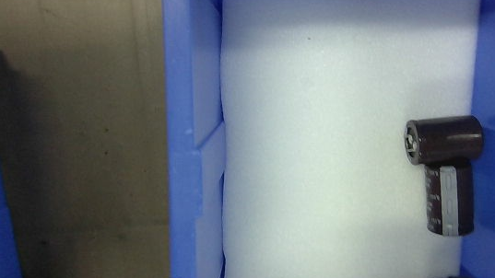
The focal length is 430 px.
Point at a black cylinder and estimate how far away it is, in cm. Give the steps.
Position in the image: (436, 140)
Opposite edges: (405, 143), (482, 136)
Size in pixels = √((482 − 405)² + (143 − 136)²) = 77 px
Real size ≈ 4.6 cm
Depth = focal length × real size ÷ size in pixels = 430 × 4.6 ÷ 77 = 25.7 cm
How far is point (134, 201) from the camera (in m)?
0.318
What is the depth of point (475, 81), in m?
0.279
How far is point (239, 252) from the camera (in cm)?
29.4
